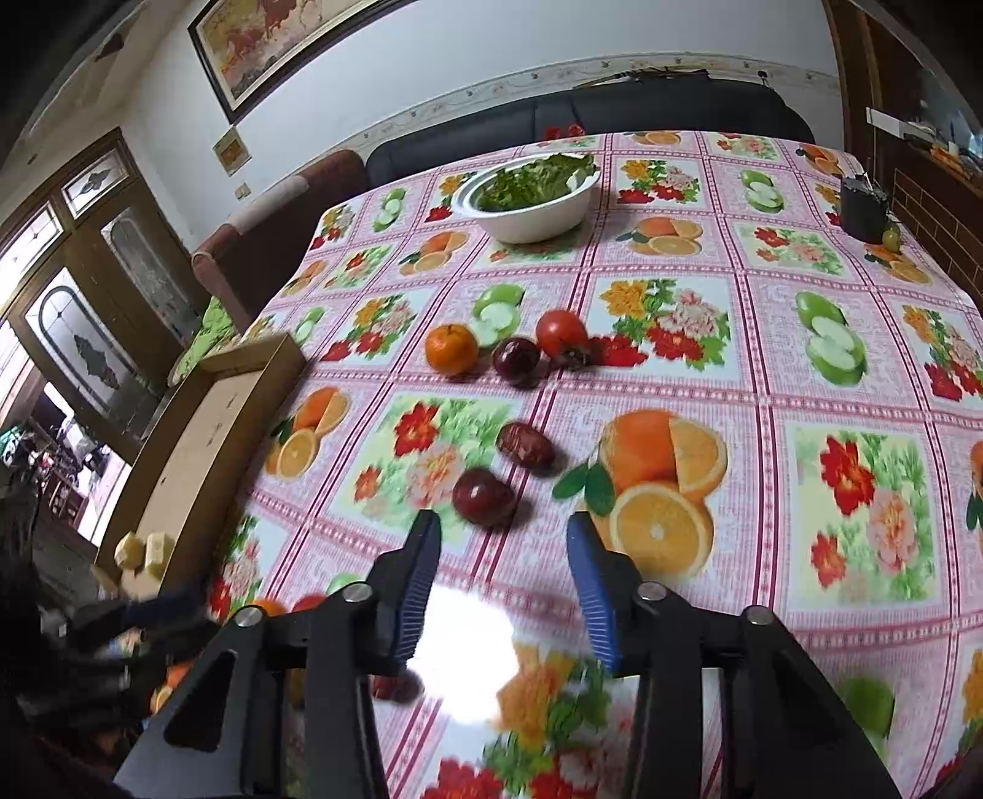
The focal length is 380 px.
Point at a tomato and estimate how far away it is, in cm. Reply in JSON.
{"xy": [561, 334], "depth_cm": 20.6}
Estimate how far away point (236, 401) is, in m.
0.330
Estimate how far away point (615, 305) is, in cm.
24.6
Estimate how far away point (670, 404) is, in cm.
18.5
